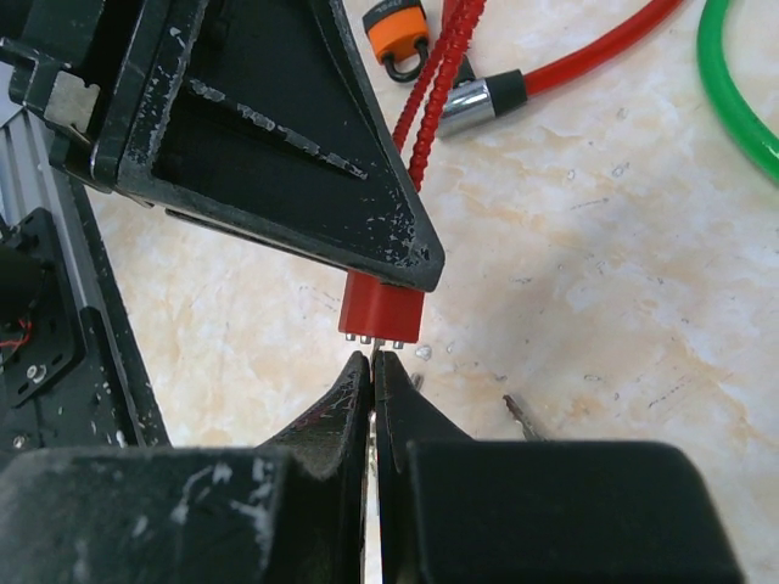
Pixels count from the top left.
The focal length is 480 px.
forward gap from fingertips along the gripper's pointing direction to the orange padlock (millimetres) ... 289
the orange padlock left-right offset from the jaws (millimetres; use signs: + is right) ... +10
